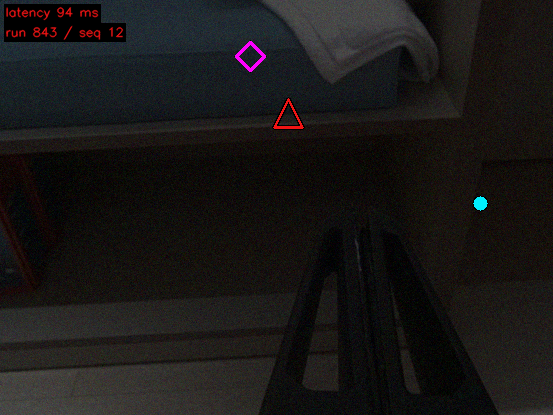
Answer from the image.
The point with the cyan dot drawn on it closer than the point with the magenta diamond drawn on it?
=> No.
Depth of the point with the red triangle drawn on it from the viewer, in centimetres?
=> Seen from the camera, the point with the red triangle drawn on it lies at a depth of 66.1 centimeters.
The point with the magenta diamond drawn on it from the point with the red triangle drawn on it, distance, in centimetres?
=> The point with the red triangle drawn on it lies at a distance from the point with the magenta diamond drawn on it of about 7.9 centimeters.
